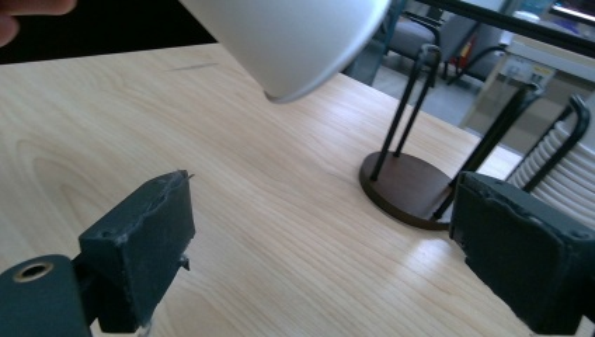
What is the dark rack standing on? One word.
Table

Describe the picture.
A gripper's two dark jaws are over a light wood-grain table, with a smooth white object at the top, a dark rack with a round base to the right, and chairs in the background.

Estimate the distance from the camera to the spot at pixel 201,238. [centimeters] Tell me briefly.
Around 20.6 cm.

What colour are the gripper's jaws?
Black or dark grey

